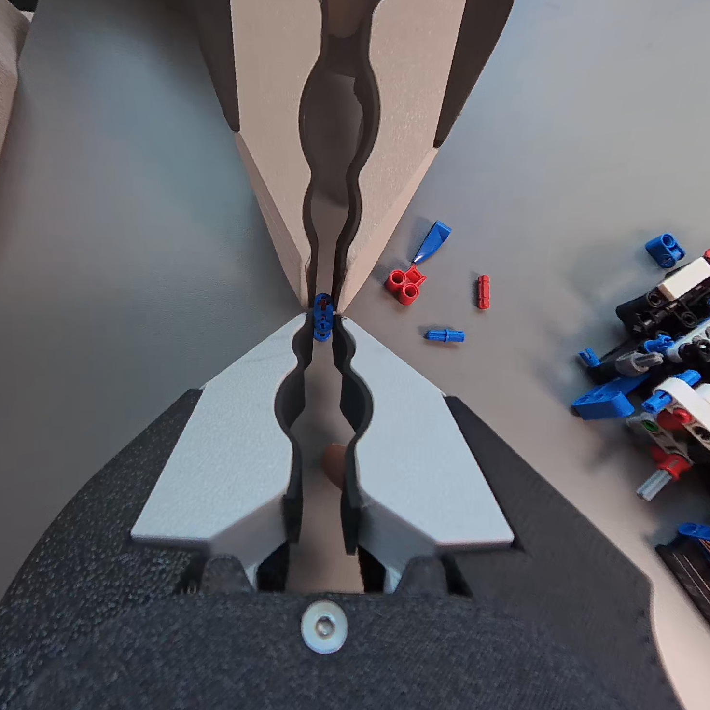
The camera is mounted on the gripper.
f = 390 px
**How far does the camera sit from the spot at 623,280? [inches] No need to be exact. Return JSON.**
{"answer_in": 8}

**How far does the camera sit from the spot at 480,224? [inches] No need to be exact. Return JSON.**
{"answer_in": 7}

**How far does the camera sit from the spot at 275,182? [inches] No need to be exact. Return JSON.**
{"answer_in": 5}

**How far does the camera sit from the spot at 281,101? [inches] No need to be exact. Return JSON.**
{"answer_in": 4}

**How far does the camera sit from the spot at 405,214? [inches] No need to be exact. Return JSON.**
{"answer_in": 7}

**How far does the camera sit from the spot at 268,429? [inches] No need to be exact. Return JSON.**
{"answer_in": 3}

